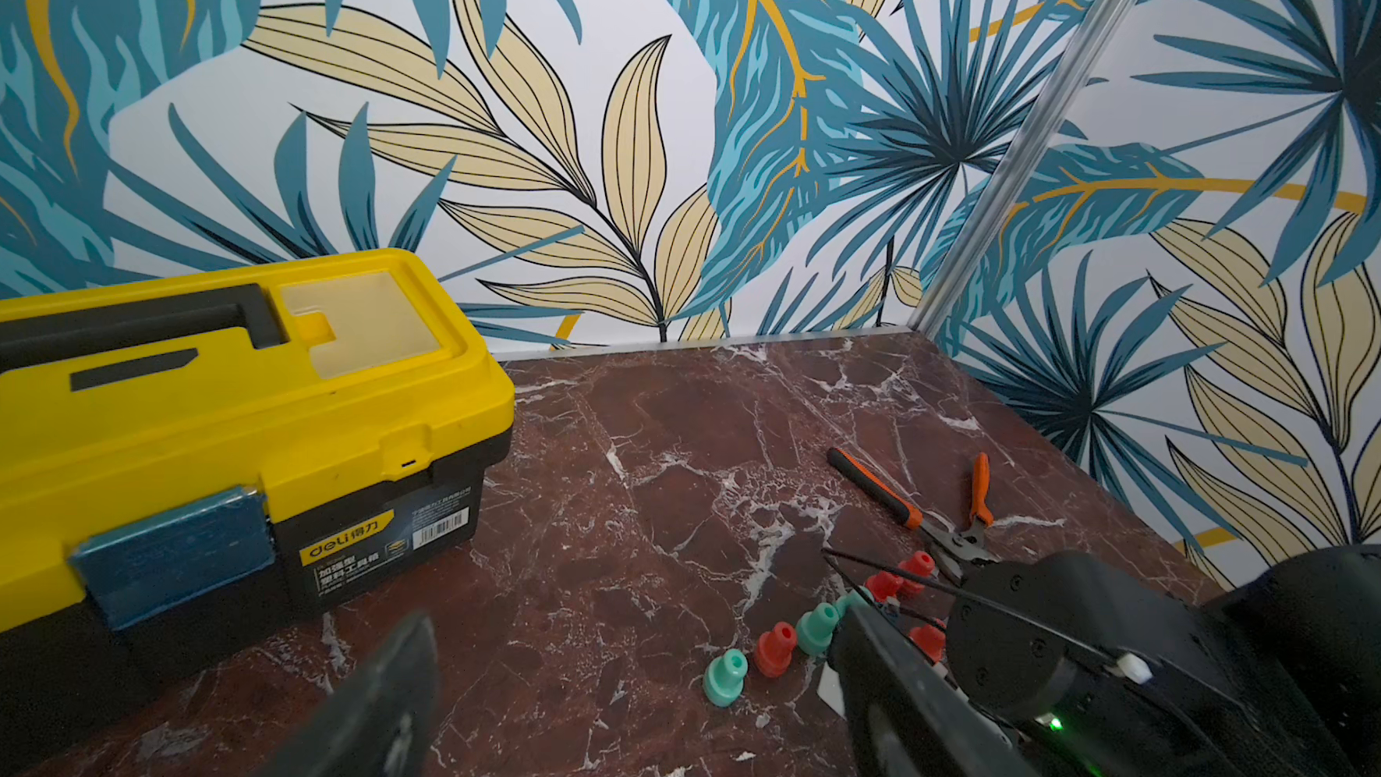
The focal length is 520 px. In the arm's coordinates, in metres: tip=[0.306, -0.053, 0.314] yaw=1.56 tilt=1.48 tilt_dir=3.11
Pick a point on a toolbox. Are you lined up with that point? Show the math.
Toolbox: at (171, 392)
Going straight down, the gripper lands: below the picture
Gap right in the picture ≈ -0.209 m
Gap up in the picture ≈ 0.152 m
Picture right, in the arm's axes = (cos(yaw), sin(yaw)) = (cos(1.56), sin(1.56)) = (0.011, 1.000)
Picture up, in the arm's axes = (-sin(yaw), cos(yaw)) = (-1.000, 0.011)
Move = gap right × picture right + gap up × picture up = -0.209 × (0.011, 1.000) + 0.152 × (-1.000, 0.011) = (-0.154, -0.207) m
Target = tip + move = (0.306, -0.053) + (-0.154, -0.207) = (0.152, -0.260) m
Length of the move = √((-0.154)² + (-0.207)²) = 0.258 m
Lined up (within 0.02 m)? 0.258 ≥ 0.02, so no
